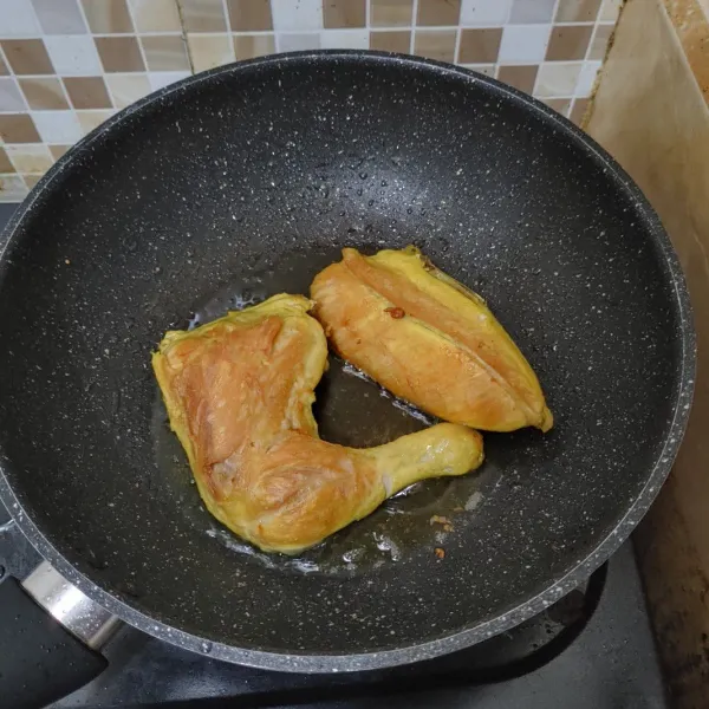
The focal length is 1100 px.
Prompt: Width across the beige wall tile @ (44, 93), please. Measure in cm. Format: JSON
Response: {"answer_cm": 2.1}

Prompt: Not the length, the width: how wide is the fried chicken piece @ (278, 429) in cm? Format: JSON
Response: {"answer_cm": 11.0}

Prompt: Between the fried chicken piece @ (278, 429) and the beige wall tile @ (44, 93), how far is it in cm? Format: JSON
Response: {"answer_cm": 25.5}

